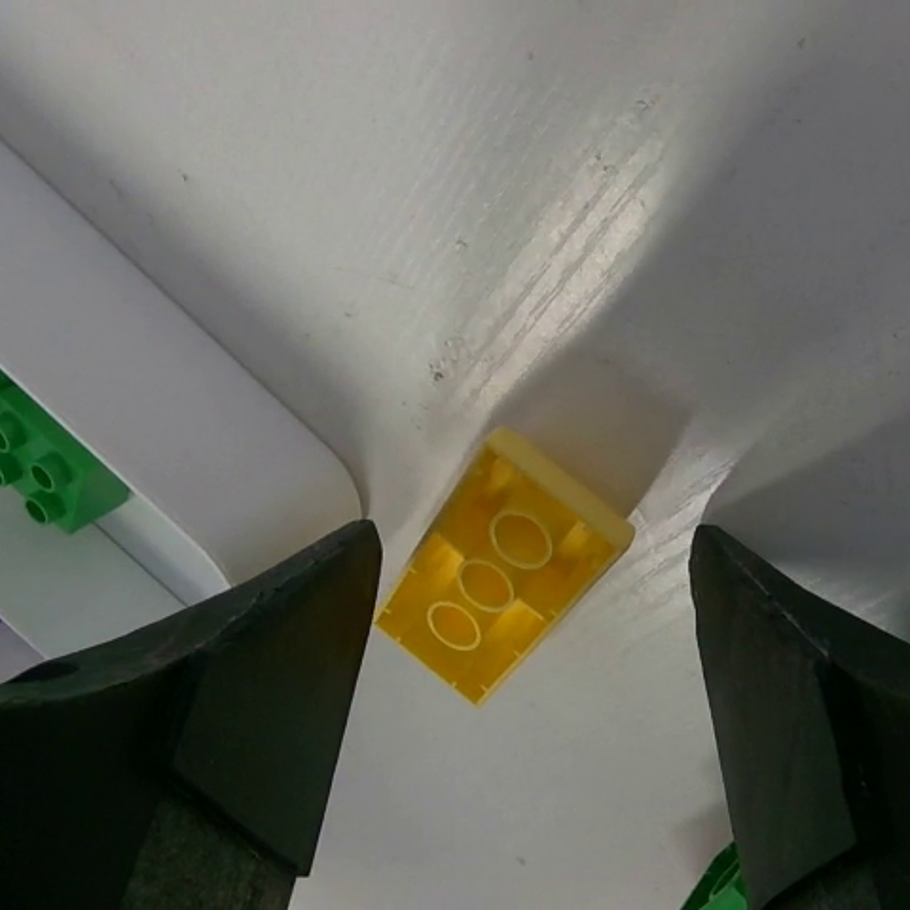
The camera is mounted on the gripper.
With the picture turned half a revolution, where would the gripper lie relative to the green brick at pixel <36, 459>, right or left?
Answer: left
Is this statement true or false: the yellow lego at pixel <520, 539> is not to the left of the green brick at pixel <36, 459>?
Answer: true
